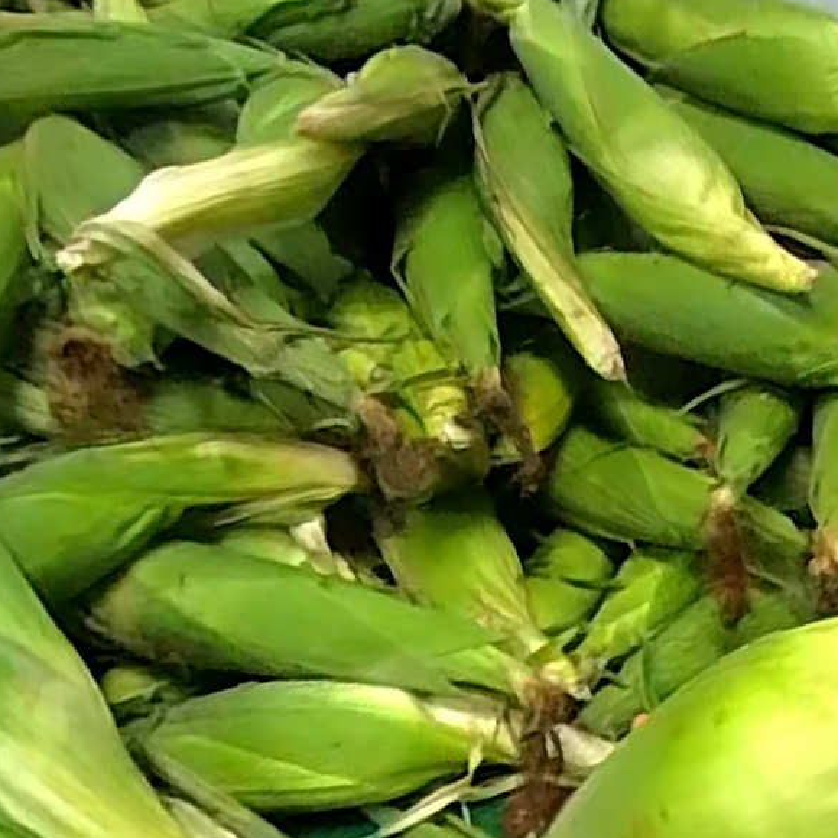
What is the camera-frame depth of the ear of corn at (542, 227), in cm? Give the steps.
Edge pixels: (513, 72), (597, 375)
Real span across the line of sight ≈ 19.6 cm
Span in pixels = √((597 - 513)² + (375 - 72)²) = 314 px
Focal length ≈ 1060 px
Depth = focal length × real span / span in pixels = 1060 × 19.6 / 314 = 66.2 cm
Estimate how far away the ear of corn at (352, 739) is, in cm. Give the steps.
Edge pixels: (142, 746), (516, 746)
Real span across the line of sight ≈ 19.8 cm
Span in pixels = 516 - 142 = 374 px
Depth = focal length × real span / span in pixels = 1060 × 19.8 / 374 = 56.1 cm
